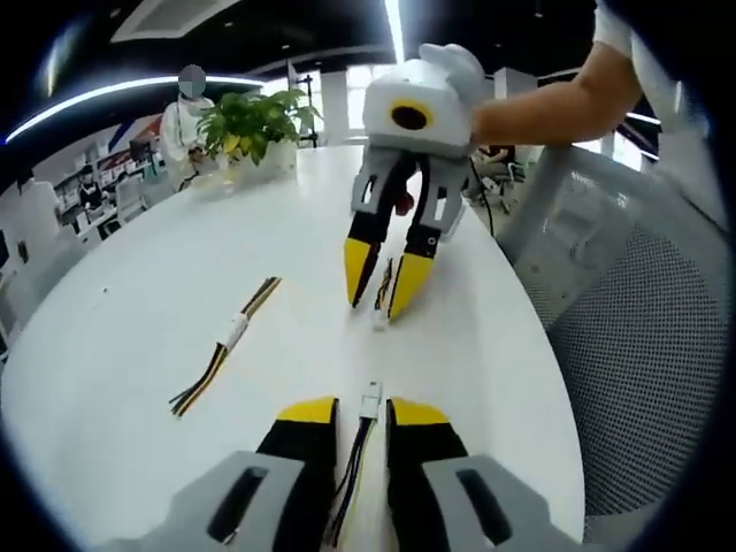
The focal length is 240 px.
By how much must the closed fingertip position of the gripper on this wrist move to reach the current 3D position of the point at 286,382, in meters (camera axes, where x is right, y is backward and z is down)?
(-0.048, -0.017, 0.011)

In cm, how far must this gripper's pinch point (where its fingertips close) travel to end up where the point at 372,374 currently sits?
2.4

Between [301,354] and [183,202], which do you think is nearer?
[301,354]

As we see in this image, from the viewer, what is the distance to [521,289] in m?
0.213

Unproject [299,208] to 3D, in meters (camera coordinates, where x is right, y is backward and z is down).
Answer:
(-0.118, -0.411, -0.138)

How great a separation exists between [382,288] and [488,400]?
0.426 feet

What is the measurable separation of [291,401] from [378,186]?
6.39 inches

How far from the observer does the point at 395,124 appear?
0.444 ft

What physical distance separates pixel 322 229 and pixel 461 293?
0.206 metres

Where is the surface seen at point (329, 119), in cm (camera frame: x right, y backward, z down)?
(-78.9, -441.8, -368.1)

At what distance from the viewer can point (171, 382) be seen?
0.427 ft

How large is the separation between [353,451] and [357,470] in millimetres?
12

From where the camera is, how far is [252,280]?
0.235 meters

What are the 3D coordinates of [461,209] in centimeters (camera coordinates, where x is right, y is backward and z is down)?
(7.1, -16.3, -5.6)

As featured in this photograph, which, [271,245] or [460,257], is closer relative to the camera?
[460,257]

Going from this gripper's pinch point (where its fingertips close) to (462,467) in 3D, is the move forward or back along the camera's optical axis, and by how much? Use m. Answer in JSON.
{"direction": "back", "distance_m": 0.075}

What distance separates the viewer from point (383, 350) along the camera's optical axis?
16.3cm

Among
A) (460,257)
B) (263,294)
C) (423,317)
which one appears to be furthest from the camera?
(460,257)

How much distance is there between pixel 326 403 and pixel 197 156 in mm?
1543

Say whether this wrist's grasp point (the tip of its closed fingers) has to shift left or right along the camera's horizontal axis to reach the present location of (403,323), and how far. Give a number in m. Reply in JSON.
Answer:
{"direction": "right", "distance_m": 0.031}

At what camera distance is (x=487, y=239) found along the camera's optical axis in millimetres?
302

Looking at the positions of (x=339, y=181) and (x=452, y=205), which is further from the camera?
(x=339, y=181)

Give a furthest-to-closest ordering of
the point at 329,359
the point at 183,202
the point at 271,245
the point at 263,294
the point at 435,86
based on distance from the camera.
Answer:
1. the point at 183,202
2. the point at 271,245
3. the point at 263,294
4. the point at 329,359
5. the point at 435,86

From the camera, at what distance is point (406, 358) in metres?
0.157

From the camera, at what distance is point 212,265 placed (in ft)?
0.869

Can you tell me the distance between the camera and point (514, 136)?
8.10 inches

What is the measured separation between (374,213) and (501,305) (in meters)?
0.138
